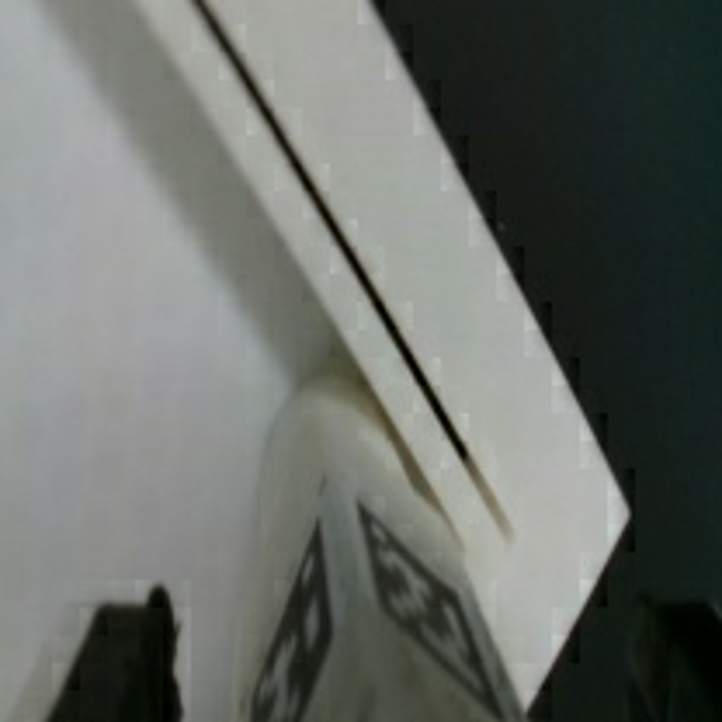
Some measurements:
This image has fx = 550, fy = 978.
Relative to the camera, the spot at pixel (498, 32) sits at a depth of 133mm.
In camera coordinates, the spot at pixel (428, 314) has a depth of 109mm.
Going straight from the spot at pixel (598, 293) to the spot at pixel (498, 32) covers 48mm.
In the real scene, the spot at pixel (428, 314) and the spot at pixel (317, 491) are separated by 32mm, point to point.
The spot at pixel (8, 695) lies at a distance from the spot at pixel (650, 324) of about 171mm.
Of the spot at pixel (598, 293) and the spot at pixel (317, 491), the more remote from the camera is the spot at pixel (598, 293).
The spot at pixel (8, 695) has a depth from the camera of 130mm.
